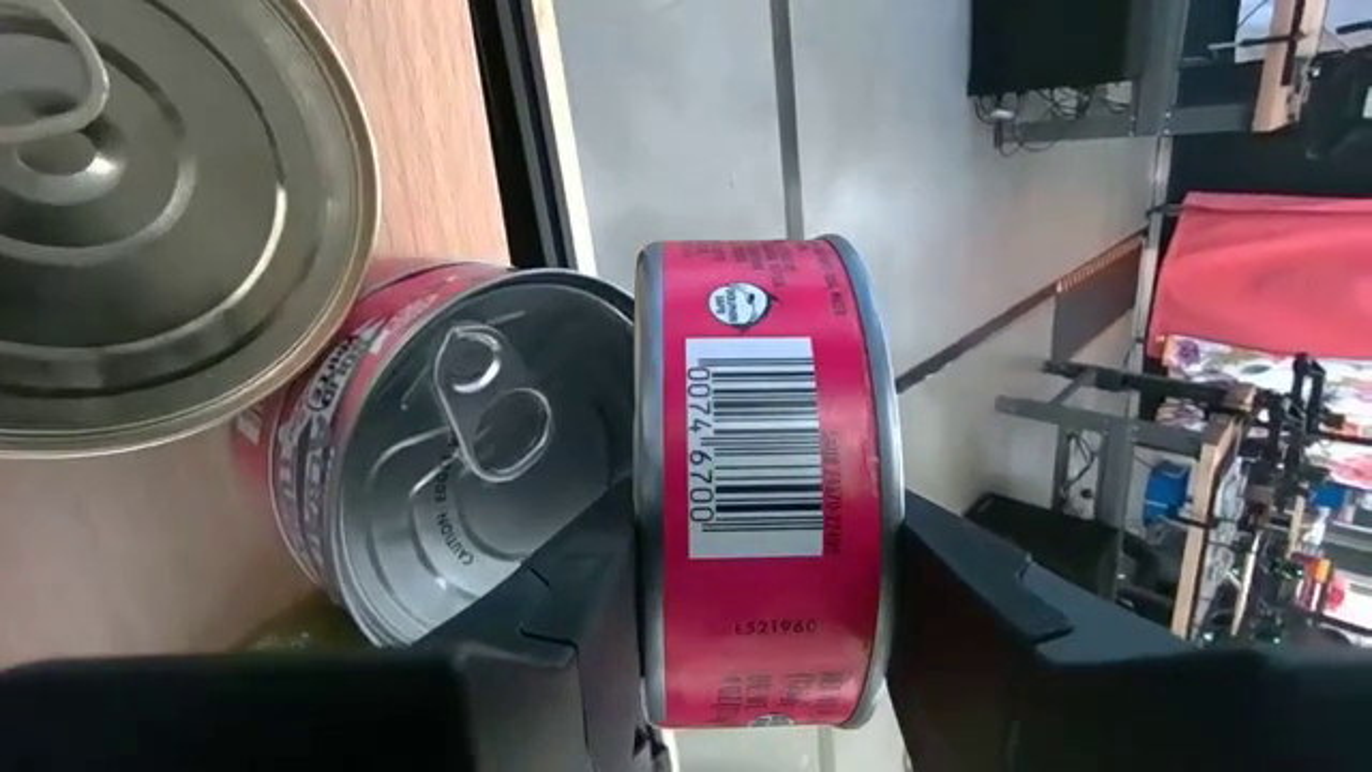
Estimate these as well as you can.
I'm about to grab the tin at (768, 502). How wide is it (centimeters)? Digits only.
3.3
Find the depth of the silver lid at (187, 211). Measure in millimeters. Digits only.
116
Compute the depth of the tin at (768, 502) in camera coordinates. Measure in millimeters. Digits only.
85
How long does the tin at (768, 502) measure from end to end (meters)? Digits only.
0.068
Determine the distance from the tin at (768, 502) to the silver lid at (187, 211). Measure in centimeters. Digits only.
10.9
